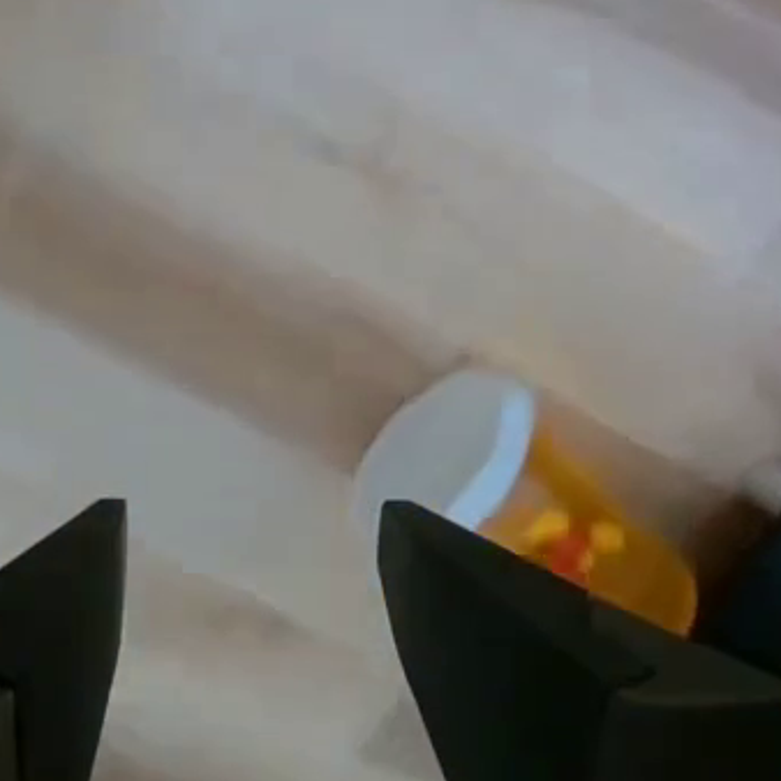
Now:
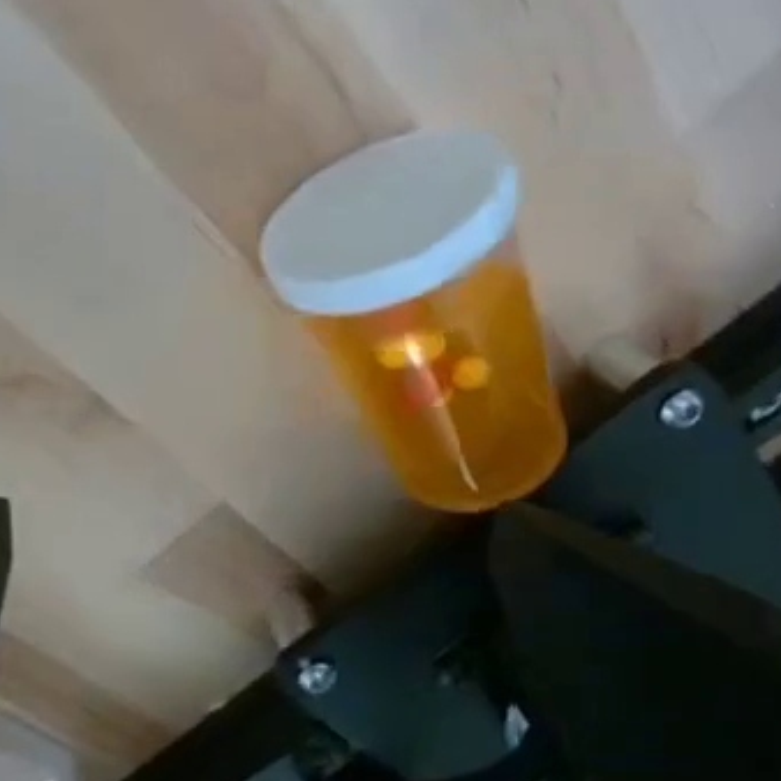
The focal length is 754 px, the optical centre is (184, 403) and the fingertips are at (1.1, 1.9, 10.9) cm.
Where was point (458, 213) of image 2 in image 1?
[486, 447]
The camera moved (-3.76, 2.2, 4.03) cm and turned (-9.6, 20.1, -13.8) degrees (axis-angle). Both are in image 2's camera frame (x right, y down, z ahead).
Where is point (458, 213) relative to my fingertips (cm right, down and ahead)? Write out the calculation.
Same point in image 1: (486, 447)
Lens distortion: small
Corrected for the turn = (486, 447) rotated by (9.6, -20.1, 13.8) degrees = (206, 357)
Disparity in x = 206 - 458 = -252 px
Pixels from centre = 206 - 184 = 22 px
Depth = (focal length * move right - pixels from centre * move ahead) / disparity = (754 * (-3.76) - 22 * 4.03) / (-252) = (-2835.04 - 88.66) / (-252) = -2923.7 / (-252) = 11.6 cm
Right of the camera = (x - centre x) * depth / focal length = (458 - 184) * 11.6 / 754 = 4.2 cm
Down from the camera = (y - centre y) * depth / focal length = (213 - 403) * 11.6 / 754 = -2.9 cm
From the fingertips = (right, down, depth) - fingertips = (4.2, -2.9, 11.6) - (1.1, 1.9, 10.9) = (3.1, -4.8, 0.7) cm
Would closing now pinch that exact spot? no
